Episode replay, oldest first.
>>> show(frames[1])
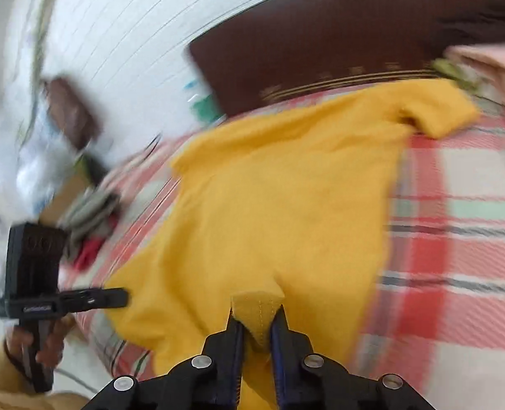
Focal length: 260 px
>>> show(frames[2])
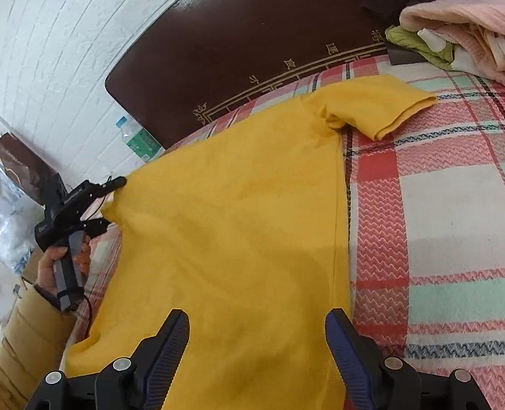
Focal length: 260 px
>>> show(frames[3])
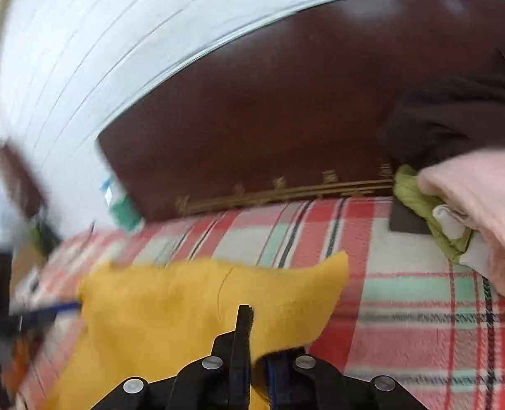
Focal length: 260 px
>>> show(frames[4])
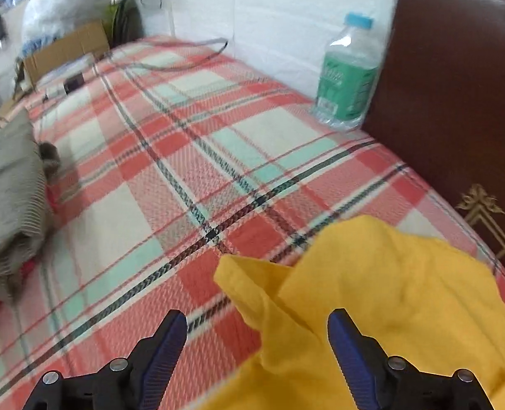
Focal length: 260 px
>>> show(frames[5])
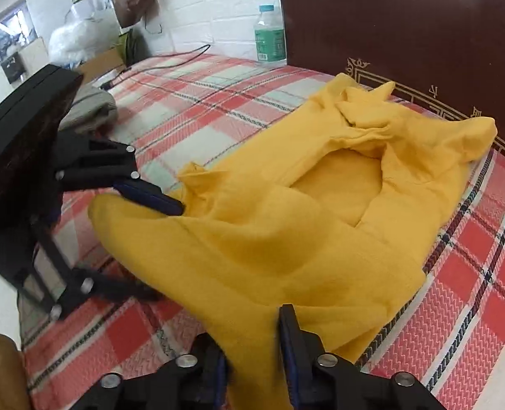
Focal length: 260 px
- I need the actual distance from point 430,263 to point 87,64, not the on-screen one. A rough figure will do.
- Close to 144 centimeters.
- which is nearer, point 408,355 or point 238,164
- It looks like point 408,355 is nearer.
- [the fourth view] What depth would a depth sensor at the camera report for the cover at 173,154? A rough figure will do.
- 26 centimeters or so.
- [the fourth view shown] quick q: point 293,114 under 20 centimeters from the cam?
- no
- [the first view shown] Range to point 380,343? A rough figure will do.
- Maybe 12 centimeters.
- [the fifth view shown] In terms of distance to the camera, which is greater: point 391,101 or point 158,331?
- Point 391,101 sits farther back.
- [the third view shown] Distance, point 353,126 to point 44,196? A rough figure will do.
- 123 centimeters or so.
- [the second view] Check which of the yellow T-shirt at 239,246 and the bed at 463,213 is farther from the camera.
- The yellow T-shirt sits farther back.
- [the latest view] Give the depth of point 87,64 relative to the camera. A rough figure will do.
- Looks like 93 centimeters.
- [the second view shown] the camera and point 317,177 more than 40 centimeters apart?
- no
